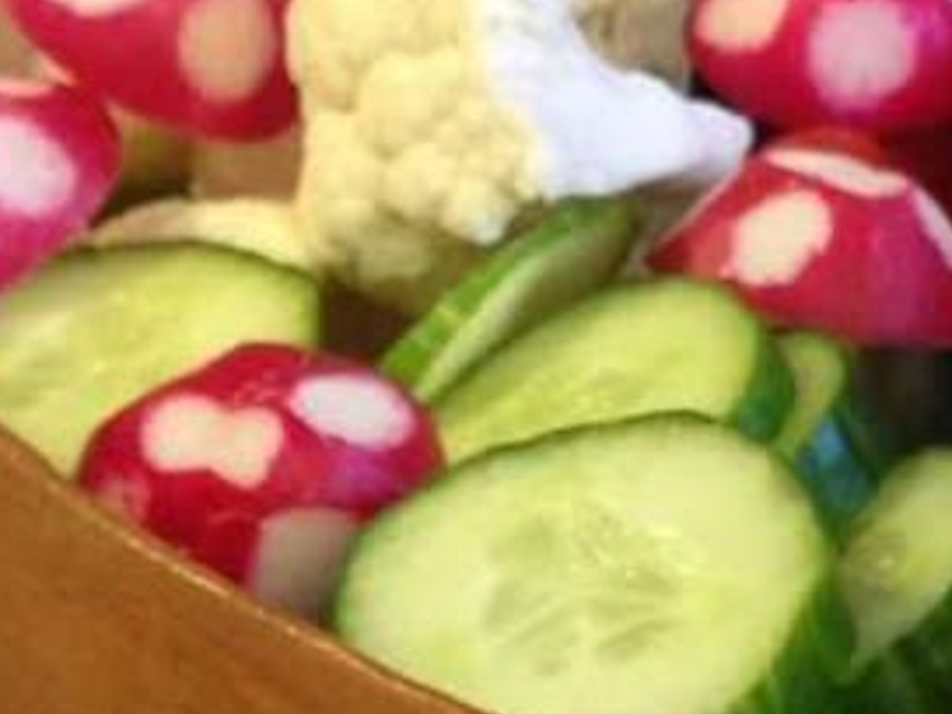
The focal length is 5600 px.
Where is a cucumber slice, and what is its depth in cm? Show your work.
Pixel: (614, 596)
Opposite edges: (351, 554), (845, 635)
Span in the image = sqrt((845 - 351)**2 + (635 - 554)**2) = 501 px
Actual span ~ 4.6 cm
Distance from the camera = focal length * actual span / span in the image = 5600 * 4.6 / 501 = 51.4 cm
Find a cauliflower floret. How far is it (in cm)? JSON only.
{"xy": [463, 85], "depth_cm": 58.2}
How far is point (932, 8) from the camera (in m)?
0.626
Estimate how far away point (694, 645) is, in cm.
51.4
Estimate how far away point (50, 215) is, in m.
0.580
